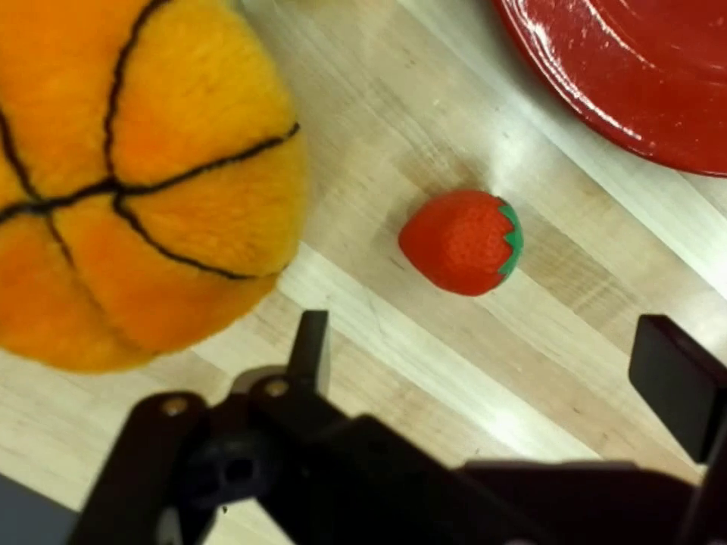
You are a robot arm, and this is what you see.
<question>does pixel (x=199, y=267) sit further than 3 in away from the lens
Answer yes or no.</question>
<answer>yes</answer>
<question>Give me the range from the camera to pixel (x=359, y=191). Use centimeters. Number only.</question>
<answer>25.4</answer>
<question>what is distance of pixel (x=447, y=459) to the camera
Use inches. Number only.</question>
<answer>12.3</answer>
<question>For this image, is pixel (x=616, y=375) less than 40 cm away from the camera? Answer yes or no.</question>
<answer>yes</answer>
